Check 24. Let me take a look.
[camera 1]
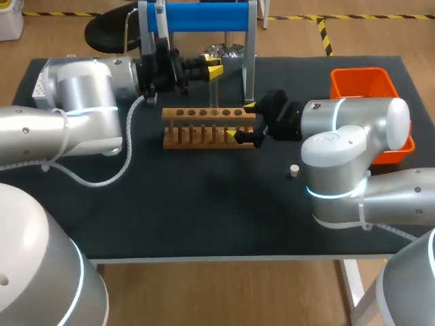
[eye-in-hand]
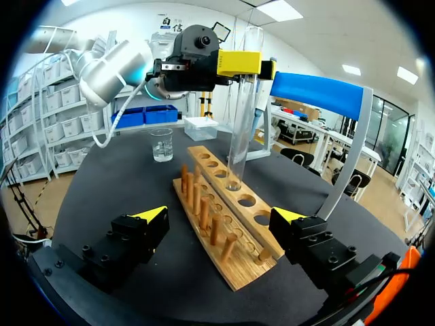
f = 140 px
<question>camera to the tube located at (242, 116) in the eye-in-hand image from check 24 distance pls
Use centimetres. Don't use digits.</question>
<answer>Fourteen centimetres</answer>
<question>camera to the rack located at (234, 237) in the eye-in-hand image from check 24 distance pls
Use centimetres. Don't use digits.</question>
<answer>Twelve centimetres</answer>
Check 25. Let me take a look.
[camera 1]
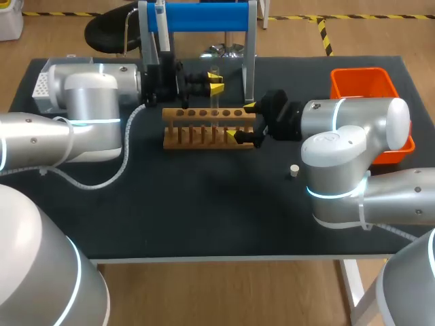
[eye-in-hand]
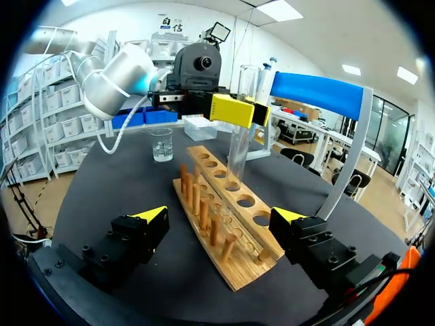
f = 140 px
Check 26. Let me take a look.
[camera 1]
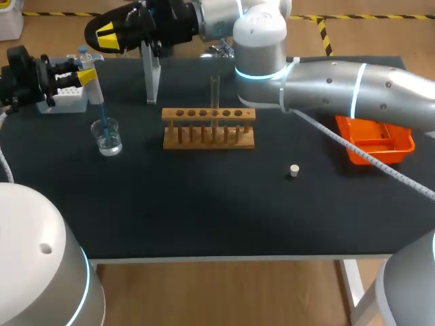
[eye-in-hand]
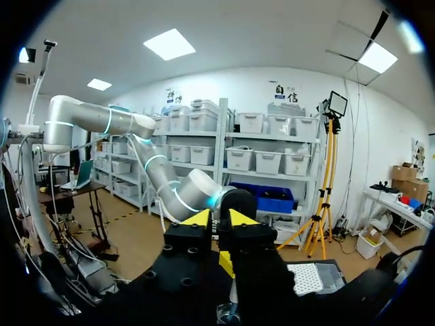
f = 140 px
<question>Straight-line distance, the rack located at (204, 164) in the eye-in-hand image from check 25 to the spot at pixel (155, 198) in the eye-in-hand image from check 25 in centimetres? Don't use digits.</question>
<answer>Thirteen centimetres</answer>
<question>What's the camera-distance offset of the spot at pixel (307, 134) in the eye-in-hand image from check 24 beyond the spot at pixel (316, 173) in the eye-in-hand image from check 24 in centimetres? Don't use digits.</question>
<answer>One hundred seventy-four centimetres</answer>
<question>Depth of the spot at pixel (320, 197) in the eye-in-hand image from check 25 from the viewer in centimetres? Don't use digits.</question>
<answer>Twenty-eight centimetres</answer>
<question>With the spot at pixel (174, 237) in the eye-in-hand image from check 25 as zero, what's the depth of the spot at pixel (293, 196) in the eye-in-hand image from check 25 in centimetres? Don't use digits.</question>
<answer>Eleven centimetres</answer>
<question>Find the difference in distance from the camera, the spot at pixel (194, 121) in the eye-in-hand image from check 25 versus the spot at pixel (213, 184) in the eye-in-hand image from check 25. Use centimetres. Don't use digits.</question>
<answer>Thirty-six centimetres</answer>
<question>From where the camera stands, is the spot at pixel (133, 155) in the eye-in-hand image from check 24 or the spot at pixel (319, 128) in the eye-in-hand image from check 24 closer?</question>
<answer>The spot at pixel (133, 155) in the eye-in-hand image from check 24</answer>
